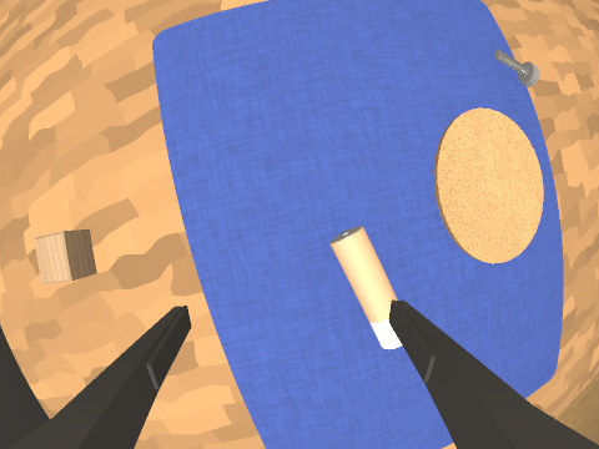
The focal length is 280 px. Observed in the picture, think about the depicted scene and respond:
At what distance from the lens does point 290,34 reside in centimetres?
14.1

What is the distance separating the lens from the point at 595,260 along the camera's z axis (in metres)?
0.17

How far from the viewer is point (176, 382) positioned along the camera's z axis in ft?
0.47

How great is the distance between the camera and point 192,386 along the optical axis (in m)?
0.14

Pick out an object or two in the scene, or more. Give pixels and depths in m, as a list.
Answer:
- battery [367,281]: 0.129 m
- bolt [525,70]: 0.140 m
- coaster [488,185]: 0.148 m
- block [65,256]: 0.112 m

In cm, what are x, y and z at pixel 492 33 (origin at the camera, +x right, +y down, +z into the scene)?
(15.3, -14.9, 15.1)

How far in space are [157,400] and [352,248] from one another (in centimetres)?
15.5

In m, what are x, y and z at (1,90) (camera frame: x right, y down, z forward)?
(-0.253, -0.116, 0.126)

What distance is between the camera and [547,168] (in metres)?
0.16

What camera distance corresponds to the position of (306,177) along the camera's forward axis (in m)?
0.14

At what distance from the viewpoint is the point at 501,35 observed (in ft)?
0.50

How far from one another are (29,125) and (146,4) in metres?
0.12

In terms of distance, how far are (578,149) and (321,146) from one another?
242mm

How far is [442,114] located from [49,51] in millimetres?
288

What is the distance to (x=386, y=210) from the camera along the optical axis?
14.7 centimetres
